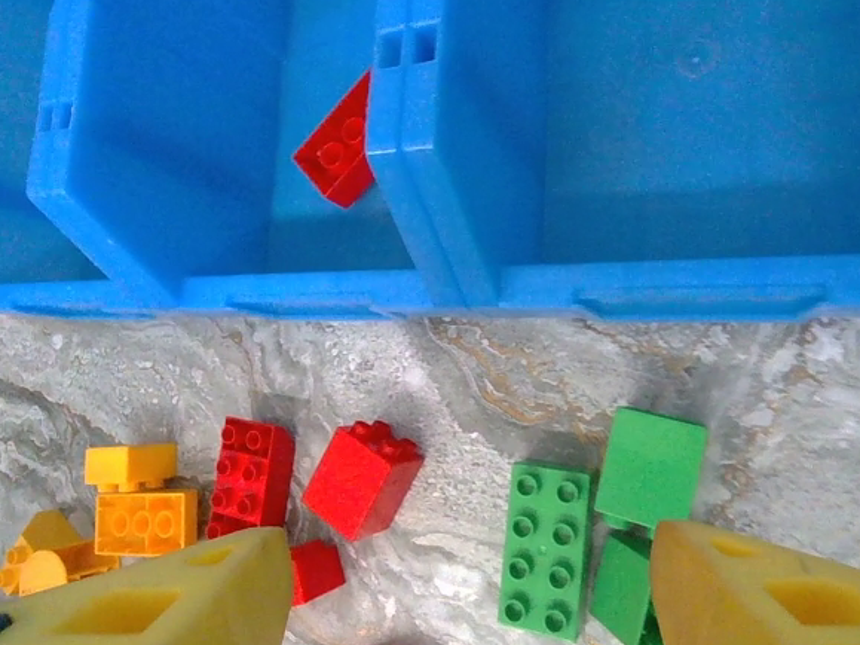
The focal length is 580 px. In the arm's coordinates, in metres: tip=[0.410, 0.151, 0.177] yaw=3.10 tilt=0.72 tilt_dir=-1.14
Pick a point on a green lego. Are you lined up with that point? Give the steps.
Green lego: at (623, 610)
Spot straight below the gripper: (601, 489)
Error right in the picture ~ 0.004 m
Error up in the picture ~ -0.043 m
Picture right, in the arm's axes = (cos(yaw), sin(yaw)) = (cos(3.10), sin(3.10)) = (-0.999, 0.042)
Picture up, in the arm's axes = (-sin(yaw), cos(yaw)) = (-0.042, -0.999)
Move = error right * picture right + error up * picture up = 0.004 * (-0.999, 0.042) + (-0.043) * (-0.042, -0.999) = (-0.002, 0.043) m
Goal = tip + move = (0.410, 0.151) + (-0.002, 0.043) = (0.408, 0.194) m
Distance to move = sqrt((-0.002)**2 + 0.043**2) = 0.043 m
Lined up (within 0.02 m)? 0.043 >= 0.02, so no
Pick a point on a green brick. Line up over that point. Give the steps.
Green brick: at (550, 498)
Spot straight below the gripper: (601, 489)
Error right in the picture ~ -0.023 m
Error up in the picture ~ -0.004 m
Picture right, in the arm's axes = (cos(yaw), sin(yaw)) = (cos(3.10), sin(3.10)) = (-0.999, 0.042)
Picture up, in the arm's axes = (-sin(yaw), cos(yaw)) = (-0.042, -0.999)
Move = error right * picture right + error up * picture up = -0.023 * (-0.999, 0.042) + (-0.004) * (-0.042, -0.999) = (0.023, 0.003) m
Goal = tip + move = (0.410, 0.151) + (0.023, 0.003) = (0.433, 0.154) m
Distance to move = sqrt(0.023**2 + 0.003**2) = 0.023 m
Lined up before moving (within 0.02 m)? 0.023 >= 0.02, so no
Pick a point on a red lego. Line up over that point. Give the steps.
Red lego: at (363, 479)
Spot straight below the gripper: (601, 489)
Error right in the picture ~ -0.099 m
Error up in the picture ~ 0.003 m
Picture right, in the arm's axes = (cos(yaw), sin(yaw)) = (cos(3.10), sin(3.10)) = (-0.999, 0.042)
Picture up, in the arm's axes = (-sin(yaw), cos(yaw)) = (-0.042, -0.999)
Move = error right * picture right + error up * picture up = -0.099 * (-0.999, 0.042) + 0.003 * (-0.042, -0.999) = (0.099, -0.007) m
Goal = tip + move = (0.410, 0.151) + (0.099, -0.007) = (0.509, 0.144) m
Distance to move = sqrt(0.099**2 + (-0.007)**2) = 0.099 m
Lined up before moving (within 0.02 m)? 0.099 >= 0.02, so no
